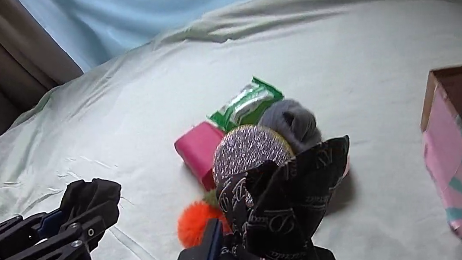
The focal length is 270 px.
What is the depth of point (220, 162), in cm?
32.1
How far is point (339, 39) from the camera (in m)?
0.465
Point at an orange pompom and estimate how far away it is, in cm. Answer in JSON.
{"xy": [192, 223], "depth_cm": 28.8}
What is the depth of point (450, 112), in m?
0.207
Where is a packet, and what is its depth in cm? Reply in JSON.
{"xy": [249, 103], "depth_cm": 39.3}
